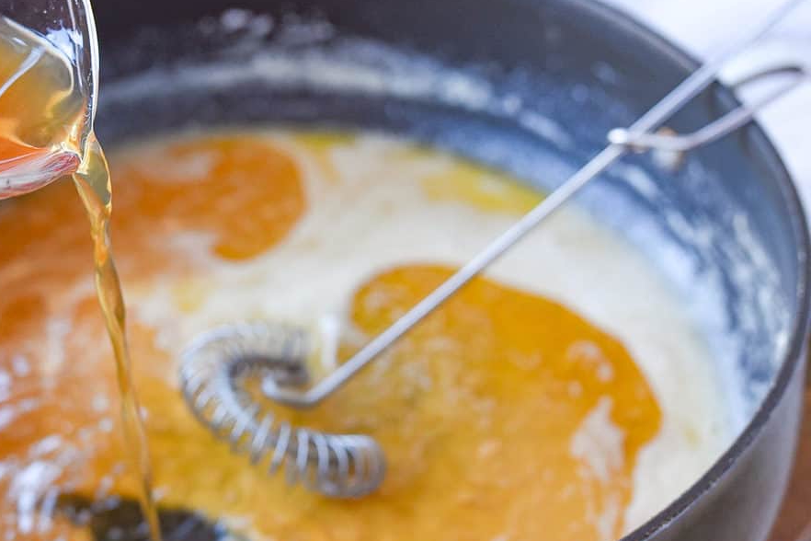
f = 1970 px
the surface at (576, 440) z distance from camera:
519 mm
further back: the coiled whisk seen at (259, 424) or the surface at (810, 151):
The surface at (810, 151)
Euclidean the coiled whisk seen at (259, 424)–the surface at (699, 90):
150 mm
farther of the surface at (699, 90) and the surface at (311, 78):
The surface at (311, 78)
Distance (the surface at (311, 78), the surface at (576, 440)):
161 mm
